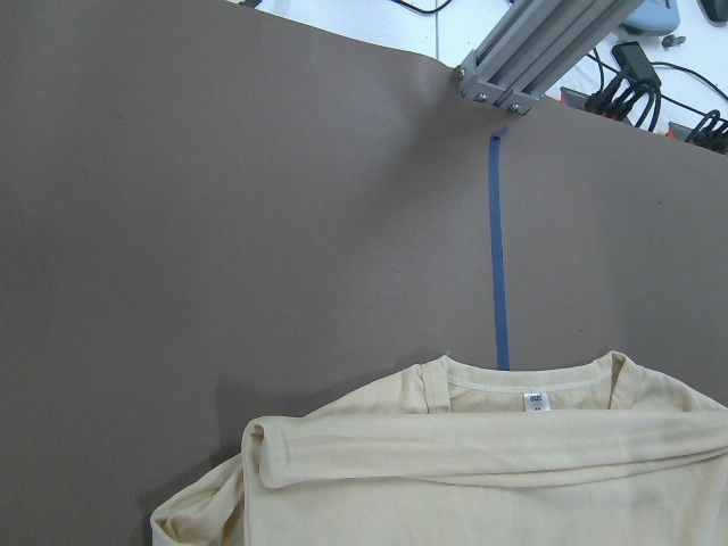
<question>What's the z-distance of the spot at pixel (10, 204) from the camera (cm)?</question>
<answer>30</answer>
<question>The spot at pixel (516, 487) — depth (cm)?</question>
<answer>35</answer>
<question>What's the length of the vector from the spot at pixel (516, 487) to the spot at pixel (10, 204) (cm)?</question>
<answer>36</answer>
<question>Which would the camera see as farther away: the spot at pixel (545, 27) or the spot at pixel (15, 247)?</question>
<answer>spot at pixel (545, 27)</answer>
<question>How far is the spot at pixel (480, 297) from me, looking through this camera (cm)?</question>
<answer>39</answer>
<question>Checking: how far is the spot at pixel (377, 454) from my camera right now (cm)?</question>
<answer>33</answer>
